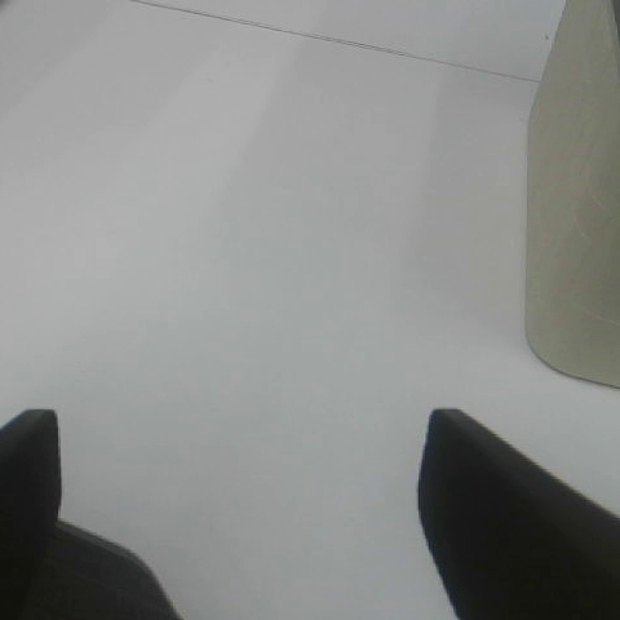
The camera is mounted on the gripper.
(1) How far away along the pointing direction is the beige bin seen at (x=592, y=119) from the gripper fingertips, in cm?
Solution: 25.3 centimetres
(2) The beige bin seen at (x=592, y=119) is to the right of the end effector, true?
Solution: Yes
